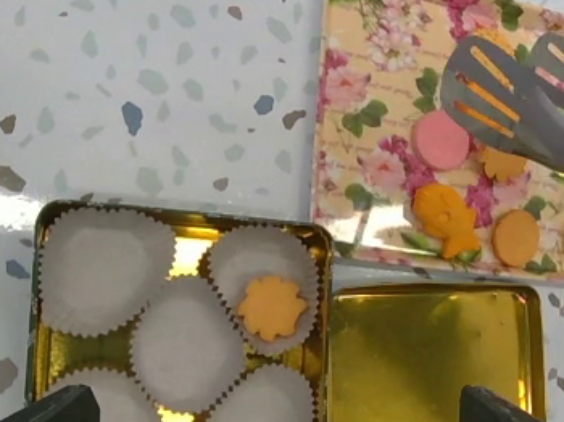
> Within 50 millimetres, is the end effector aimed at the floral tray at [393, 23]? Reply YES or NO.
NO
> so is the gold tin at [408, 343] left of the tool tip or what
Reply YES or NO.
NO
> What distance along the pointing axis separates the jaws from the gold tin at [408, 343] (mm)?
Approx. 195 millimetres
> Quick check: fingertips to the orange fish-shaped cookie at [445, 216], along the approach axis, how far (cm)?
Approx. 26.2 centimetres
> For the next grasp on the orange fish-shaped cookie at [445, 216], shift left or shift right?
Right
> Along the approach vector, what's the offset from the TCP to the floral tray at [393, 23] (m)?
Approx. 0.374 metres
